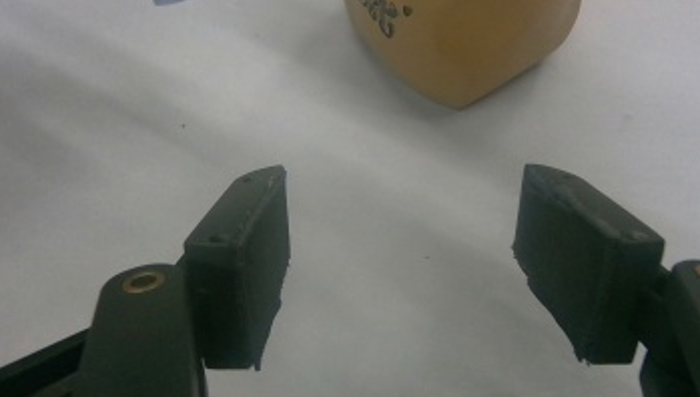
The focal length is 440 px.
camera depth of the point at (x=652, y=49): 0.15 meters
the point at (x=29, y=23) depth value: 0.20 meters
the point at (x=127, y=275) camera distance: 0.07 meters
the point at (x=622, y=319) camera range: 0.07 meters
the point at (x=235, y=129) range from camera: 0.16 meters
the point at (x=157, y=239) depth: 0.15 meters
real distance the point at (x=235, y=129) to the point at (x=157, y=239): 0.05 meters
